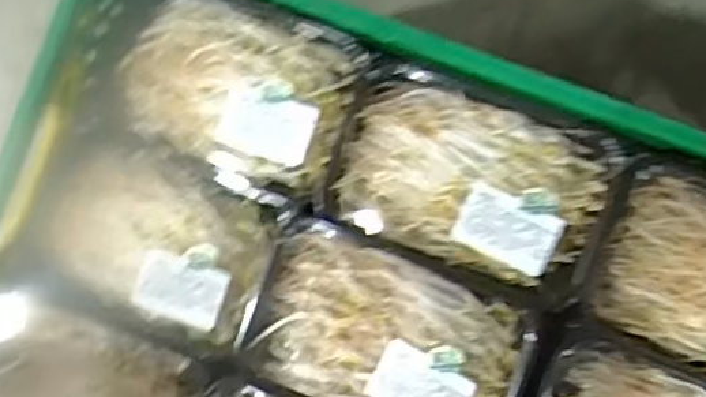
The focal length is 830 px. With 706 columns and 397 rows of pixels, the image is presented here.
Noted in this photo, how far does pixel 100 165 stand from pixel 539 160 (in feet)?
0.996

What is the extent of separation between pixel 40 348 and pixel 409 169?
28.5 cm

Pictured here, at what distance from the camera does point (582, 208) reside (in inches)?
21.94

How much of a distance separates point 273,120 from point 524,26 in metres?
0.533

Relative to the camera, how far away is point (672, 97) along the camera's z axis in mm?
975

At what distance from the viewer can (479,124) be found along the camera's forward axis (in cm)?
55.5

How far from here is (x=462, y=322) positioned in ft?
1.829

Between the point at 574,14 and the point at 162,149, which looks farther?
the point at 574,14

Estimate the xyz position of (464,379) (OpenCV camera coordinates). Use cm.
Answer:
(7.1, 11.7, 54.0)

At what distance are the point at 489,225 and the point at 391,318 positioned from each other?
0.088m

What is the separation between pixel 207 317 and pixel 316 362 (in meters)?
0.081

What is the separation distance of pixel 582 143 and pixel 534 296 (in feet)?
0.346

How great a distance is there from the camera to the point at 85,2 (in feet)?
1.896

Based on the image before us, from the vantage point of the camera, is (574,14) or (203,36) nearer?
(203,36)

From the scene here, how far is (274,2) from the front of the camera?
23.76 inches

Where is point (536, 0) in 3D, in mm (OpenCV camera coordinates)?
(217, -234, 994)

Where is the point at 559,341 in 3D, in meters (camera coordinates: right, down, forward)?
(0.135, 0.093, 0.550)

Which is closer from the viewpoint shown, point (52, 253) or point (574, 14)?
point (52, 253)

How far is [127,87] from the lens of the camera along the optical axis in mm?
583

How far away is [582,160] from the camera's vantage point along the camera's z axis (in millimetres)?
566

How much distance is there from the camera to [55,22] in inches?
22.89
